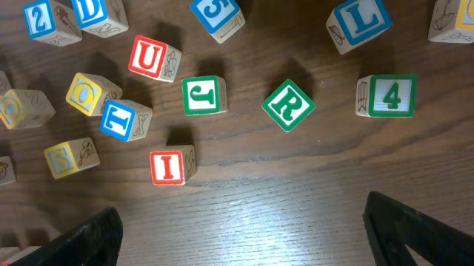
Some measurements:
For the fingers to point straight at the yellow-topped cube at (92, 89), how much horizontal and vertical travel is needed? Report lengths in centimetres. Count right and down as positive.
Answer:
(-12.6, -1.8)
For the fingers to point straight at the block at (359, 21), how much horizontal and vertical travel is needed? Report lengths in centimetres. Positive means right and down.
Answer:
(8.7, -7.3)
How far does the arm still need to advance before the fingertips are even with the block at (359, 21)? Report lengths in centimetres.
Answer:
11.3
How far is the wooden cube at (173, 161) in front of your fingers, counting only the gripper's forward direction? Report lengths in centimetres.
Answer:
10.3
How far forward must the end effector still travel before its fingertips come level with the yellow-topped cube at (92, 89)? Report lengths in centimetres.
Answer:
13.4
